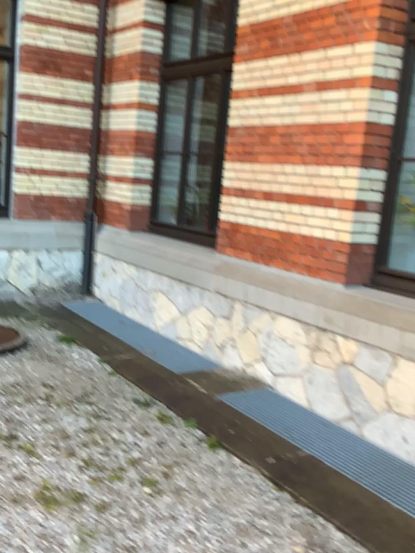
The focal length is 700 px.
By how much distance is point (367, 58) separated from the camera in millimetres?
4507

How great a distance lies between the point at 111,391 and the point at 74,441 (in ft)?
3.23

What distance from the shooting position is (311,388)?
4.76 m

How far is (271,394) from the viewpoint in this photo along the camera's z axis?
16.3 feet

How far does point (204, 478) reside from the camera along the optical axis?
3.67 meters

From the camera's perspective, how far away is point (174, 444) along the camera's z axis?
4066mm

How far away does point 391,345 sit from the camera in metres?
4.24

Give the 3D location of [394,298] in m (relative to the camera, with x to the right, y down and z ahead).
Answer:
(1.16, 0.14, 4.37)

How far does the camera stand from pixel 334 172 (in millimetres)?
4761

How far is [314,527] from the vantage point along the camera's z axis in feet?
10.8

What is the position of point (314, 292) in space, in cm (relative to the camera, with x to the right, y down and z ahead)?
(72, 10, 476)

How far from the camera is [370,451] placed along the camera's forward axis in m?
4.10

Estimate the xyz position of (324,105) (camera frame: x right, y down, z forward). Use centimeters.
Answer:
(80, -117, 481)
